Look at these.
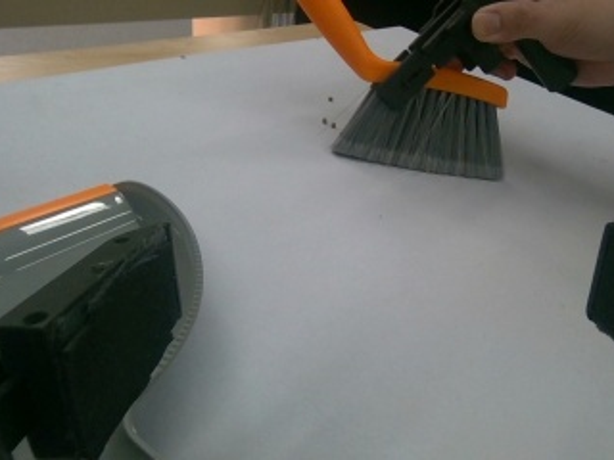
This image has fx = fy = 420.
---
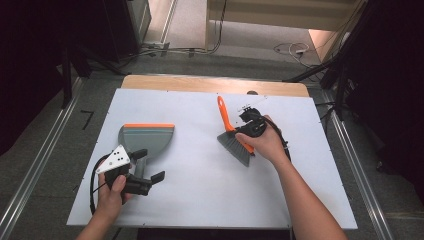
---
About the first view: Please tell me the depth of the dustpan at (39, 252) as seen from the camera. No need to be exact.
8 inches
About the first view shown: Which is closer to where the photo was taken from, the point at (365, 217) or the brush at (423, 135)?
the point at (365, 217)
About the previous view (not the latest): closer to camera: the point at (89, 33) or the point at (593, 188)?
the point at (593, 188)
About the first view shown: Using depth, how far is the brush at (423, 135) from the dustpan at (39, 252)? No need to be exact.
10 inches
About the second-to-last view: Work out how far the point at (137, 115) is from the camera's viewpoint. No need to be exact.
13 inches
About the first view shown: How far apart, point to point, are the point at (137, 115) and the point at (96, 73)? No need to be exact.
4 inches
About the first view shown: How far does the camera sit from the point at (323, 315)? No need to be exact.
8 inches
